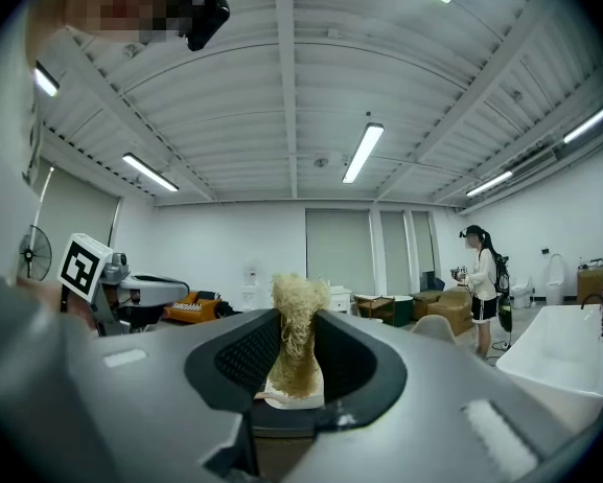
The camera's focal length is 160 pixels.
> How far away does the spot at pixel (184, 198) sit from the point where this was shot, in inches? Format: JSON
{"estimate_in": 127.2}
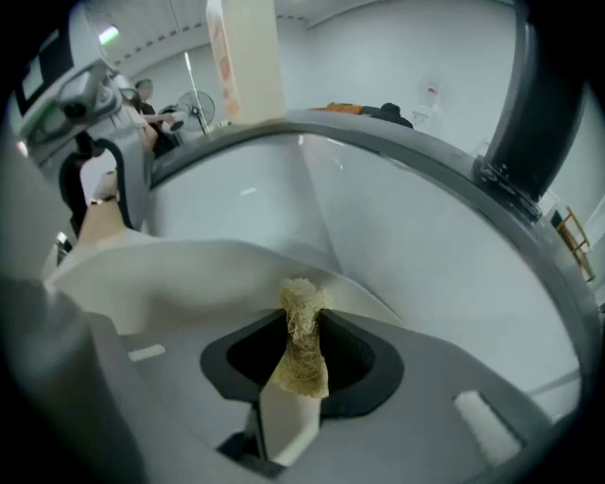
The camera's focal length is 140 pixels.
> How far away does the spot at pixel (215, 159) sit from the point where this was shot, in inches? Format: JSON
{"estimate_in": 5.6}
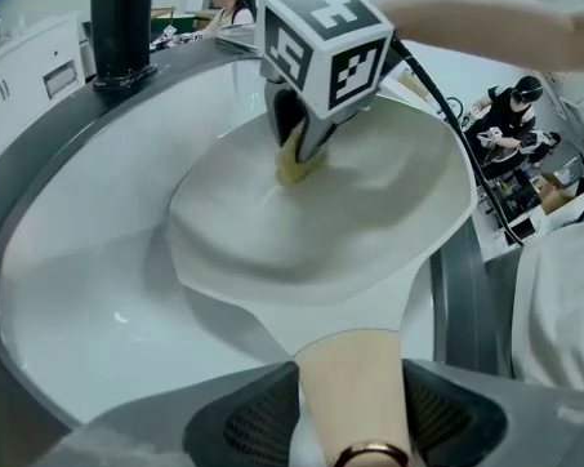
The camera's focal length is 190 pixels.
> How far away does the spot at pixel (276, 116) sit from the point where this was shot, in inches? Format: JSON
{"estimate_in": 8.8}
